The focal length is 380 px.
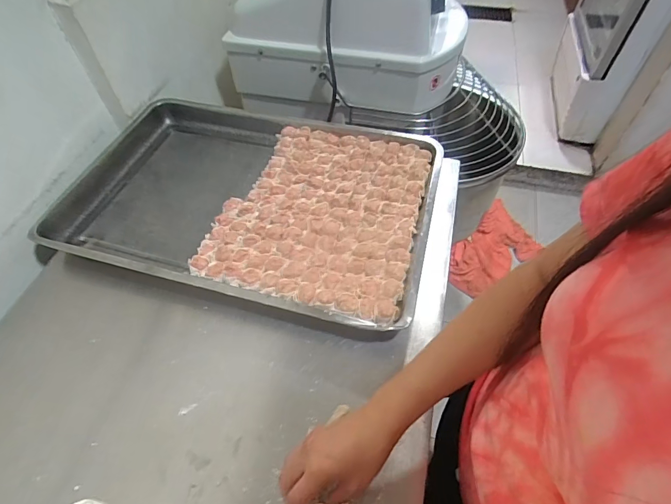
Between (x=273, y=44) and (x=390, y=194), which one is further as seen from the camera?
(x=273, y=44)

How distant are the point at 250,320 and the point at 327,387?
0.467 feet

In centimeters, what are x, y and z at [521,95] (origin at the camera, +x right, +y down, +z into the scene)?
(93.2, -78.3, 192.7)

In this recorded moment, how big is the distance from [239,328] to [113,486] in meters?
0.217

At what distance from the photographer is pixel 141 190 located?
2.268 feet

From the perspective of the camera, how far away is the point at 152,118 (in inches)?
29.92

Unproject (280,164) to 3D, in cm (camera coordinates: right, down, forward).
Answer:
(-9.6, -15.1, 66.4)

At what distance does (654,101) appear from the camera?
1.276 meters

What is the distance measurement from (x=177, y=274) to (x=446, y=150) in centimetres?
65.0

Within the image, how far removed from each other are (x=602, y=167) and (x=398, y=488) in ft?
5.343

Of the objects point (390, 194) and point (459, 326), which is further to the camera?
point (390, 194)

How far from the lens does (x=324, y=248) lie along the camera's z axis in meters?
0.559

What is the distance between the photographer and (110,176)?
0.695m

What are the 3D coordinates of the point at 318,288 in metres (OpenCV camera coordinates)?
(-0.023, 0.050, 0.523)

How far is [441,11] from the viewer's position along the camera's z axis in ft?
2.531

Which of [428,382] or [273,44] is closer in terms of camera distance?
[428,382]

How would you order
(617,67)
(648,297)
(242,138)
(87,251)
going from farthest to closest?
(617,67) → (242,138) → (87,251) → (648,297)

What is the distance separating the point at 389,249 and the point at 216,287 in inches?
9.71

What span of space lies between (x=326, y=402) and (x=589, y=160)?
1651 mm

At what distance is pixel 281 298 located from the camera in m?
0.506

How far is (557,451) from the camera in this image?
0.731ft

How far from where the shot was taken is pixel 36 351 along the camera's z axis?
0.509 m

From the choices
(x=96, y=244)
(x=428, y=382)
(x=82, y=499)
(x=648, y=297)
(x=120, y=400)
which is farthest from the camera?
(x=96, y=244)
